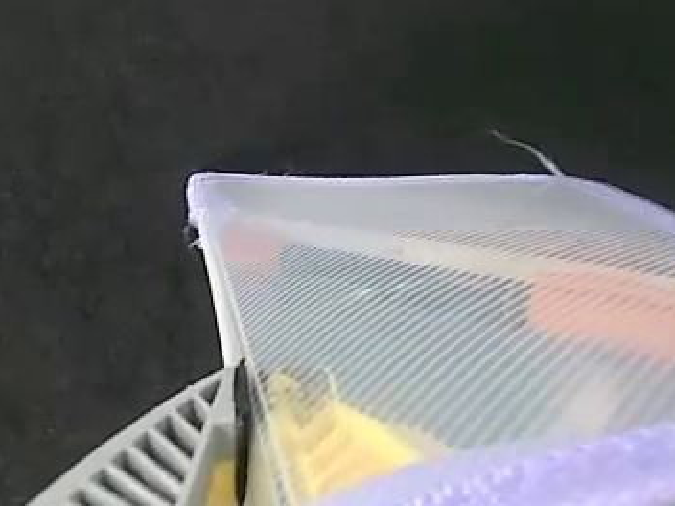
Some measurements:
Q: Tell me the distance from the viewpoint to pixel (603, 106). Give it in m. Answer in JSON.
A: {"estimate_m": 0.327}
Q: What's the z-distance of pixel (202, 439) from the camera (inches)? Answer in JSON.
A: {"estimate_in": 4.9}
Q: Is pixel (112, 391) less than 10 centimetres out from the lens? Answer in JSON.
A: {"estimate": false}
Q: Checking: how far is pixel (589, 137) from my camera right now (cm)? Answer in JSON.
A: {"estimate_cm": 32.6}
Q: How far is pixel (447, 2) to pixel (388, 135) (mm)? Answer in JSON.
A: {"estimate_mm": 58}
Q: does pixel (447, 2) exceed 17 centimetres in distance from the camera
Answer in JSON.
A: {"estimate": true}
